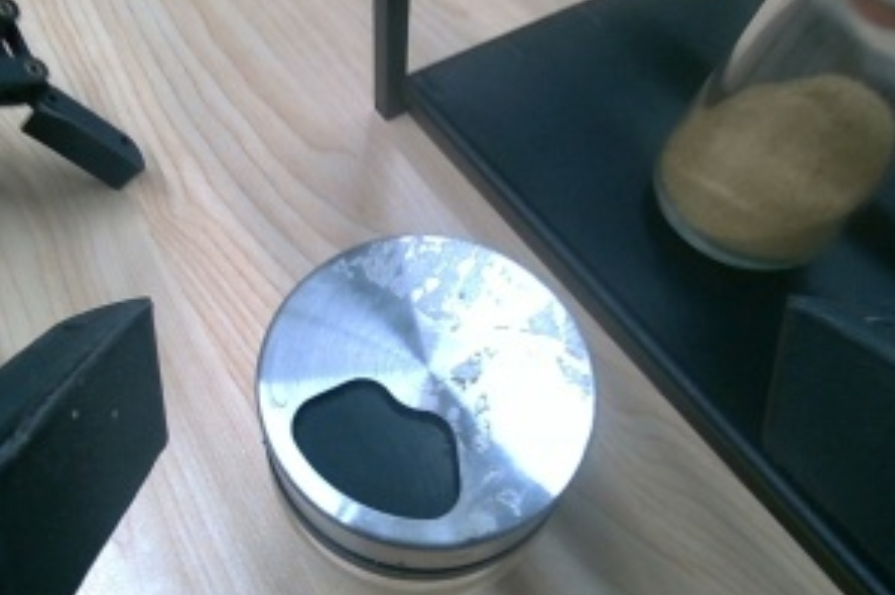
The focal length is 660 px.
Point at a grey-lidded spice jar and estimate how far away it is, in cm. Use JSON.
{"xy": [427, 382], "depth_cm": 11.0}
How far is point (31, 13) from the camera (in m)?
0.299
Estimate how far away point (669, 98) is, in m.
0.286
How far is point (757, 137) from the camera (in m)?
0.198
